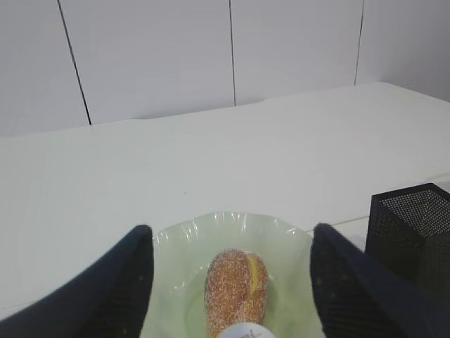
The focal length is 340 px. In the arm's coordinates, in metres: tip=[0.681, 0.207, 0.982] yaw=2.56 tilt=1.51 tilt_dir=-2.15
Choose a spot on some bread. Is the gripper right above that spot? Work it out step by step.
Bread: at (237, 290)
Where the gripper would land: below the image
Error right in the image ≈ 0.003 m
Error up in the image ≈ 0.139 m
Image right, in the arm's axes = (cos(yaw), sin(yaw)) = (cos(2.56), sin(2.56)) = (-0.836, 0.549)
Image up, in the arm's axes = (-sin(yaw), cos(yaw)) = (-0.549, -0.836)
Move = error right × image right + error up × image up = 0.003 × (-0.836, 0.549) + 0.139 × (-0.549, -0.836) = (-0.079, -0.115) m
Goal = tip + move = (0.681, 0.207) + (-0.079, -0.115) = (0.602, 0.092) m
Length of the move = √((-0.079)² + (-0.115)²) = 0.140 m
Lined up (within 0.02 m)? 0.140 ≥ 0.02, so no
